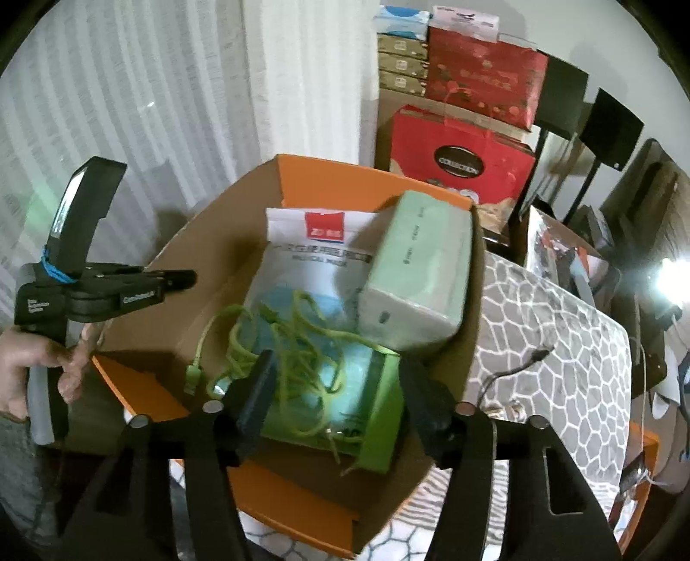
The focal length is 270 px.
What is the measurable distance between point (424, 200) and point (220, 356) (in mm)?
244

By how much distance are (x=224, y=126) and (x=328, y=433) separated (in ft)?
1.311

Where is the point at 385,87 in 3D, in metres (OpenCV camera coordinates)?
(0.122, -0.509, 0.533)

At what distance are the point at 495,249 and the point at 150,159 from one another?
75.4 centimetres

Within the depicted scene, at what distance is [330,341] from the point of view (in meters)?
0.226

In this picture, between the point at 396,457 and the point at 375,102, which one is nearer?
the point at 396,457

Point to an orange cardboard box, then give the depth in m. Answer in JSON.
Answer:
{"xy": [371, 179], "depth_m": 0.265}

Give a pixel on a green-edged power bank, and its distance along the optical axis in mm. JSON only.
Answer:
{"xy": [380, 413], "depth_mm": 180}

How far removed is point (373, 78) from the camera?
49.1 cm

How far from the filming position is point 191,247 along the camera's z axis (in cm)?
23.2

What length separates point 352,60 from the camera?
33.6 centimetres

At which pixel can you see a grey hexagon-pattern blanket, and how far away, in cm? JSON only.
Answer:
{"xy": [556, 345], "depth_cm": 23.3}

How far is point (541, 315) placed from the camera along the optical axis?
0.257 m

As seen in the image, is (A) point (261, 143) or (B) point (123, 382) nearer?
(B) point (123, 382)

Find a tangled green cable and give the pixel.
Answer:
(285,340)

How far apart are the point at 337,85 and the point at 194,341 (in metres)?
0.443

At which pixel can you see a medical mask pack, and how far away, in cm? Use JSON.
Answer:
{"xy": [309, 259], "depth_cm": 27.5}

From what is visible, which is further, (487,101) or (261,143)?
(487,101)

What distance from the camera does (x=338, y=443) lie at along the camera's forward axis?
0.185m

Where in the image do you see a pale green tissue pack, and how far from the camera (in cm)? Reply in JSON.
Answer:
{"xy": [415, 272], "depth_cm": 17.6}

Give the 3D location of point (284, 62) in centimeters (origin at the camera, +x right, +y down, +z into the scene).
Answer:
(-6.9, -29.3, 24.9)

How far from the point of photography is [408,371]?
0.314 ft

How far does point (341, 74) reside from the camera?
347 millimetres
